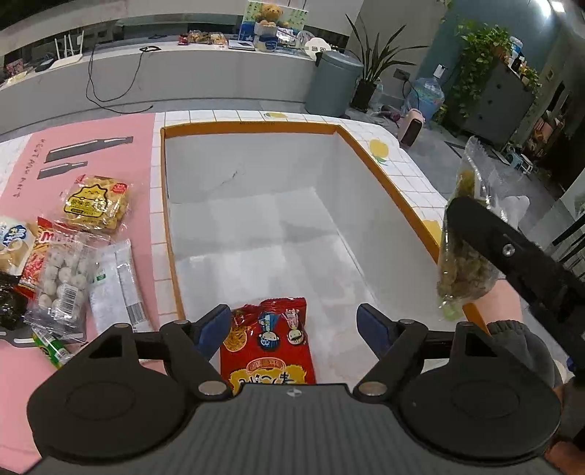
**Question:** Let me know the depth of the spot at pixel 100,99. No need to be exact.
**Answer:** Seen from the camera, the spot at pixel 100,99 lies at a depth of 102 cm.

**Question:** Depth of the spot at pixel 156,95 from the viewer? No need to be exact.
**Answer:** The range from the camera to the spot at pixel 156,95 is 116 cm.

**Question:** dist the spot at pixel 156,95 to the spot at pixel 255,132? No need to be exact.
**Answer:** The Euclidean distance from the spot at pixel 156,95 to the spot at pixel 255,132 measures 131 cm.

**Question:** What is the distance between the camera and the spot at pixel 98,184? No need to be exact.
**Answer:** The distance from the camera to the spot at pixel 98,184 is 27 cm.

**Question:** What distance separates the spot at pixel 129,212 from the camera? No need to be exact.
**Answer:** The z-distance from the camera to the spot at pixel 129,212 is 29 cm.

**Question:** The spot at pixel 136,249 or the spot at pixel 423,143, farther from camera?
**Answer:** Ranking the spot at pixel 136,249 and the spot at pixel 423,143 by depth, the farther comes out as the spot at pixel 423,143.

**Question:** What distance separates the spot at pixel 255,132 from the camera? No need to be exact.
**Answer:** The spot at pixel 255,132 appears at a camera distance of 28 cm.

**Question:** Calculate the distance from the spot at pixel 423,143 to the spot at pixel 129,212. No need to be exact.
**Answer:** The spot at pixel 129,212 lies at a distance from the spot at pixel 423,143 of about 191 cm.

